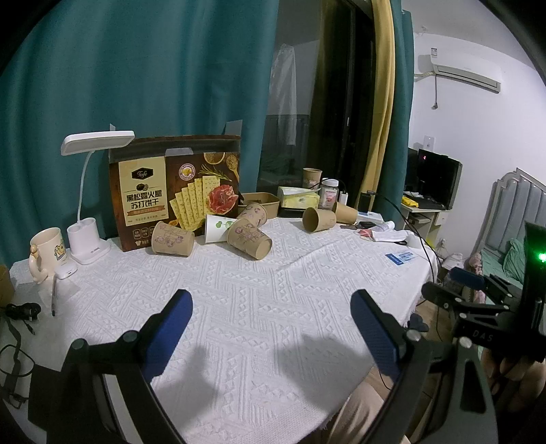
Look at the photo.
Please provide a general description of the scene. The photograph shows an indoor room with a white-topped table, on which several brown patterned cups lie on their sides near a large box with printed food imagery. A white lamp and a mug stand at the left, while teal and yellow curtains hang in the background. Dark gripper fingers extend into the foreground, and further black mechanical equipment is visible at the right.
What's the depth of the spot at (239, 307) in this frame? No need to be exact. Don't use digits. thirty-two centimetres
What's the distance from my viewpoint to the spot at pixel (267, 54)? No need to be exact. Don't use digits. forty-four centimetres
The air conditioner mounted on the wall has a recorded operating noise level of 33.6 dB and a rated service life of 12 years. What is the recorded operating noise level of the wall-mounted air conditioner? It is 33.6 dB.
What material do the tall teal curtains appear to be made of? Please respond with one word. Fabric
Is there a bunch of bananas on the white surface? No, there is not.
